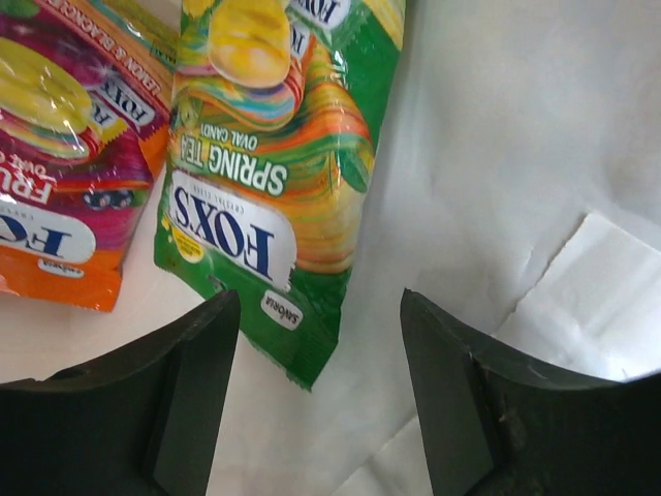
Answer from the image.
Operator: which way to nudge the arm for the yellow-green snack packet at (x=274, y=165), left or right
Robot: Left!
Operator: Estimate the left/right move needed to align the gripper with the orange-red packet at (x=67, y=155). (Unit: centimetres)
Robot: From here, 12.8 cm to the left.
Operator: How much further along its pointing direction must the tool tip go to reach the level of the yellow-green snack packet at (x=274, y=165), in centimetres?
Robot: Something like 4.0 cm.
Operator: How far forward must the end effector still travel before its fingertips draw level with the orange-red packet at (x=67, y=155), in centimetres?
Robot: The orange-red packet at (x=67, y=155) is 8.5 cm ahead.
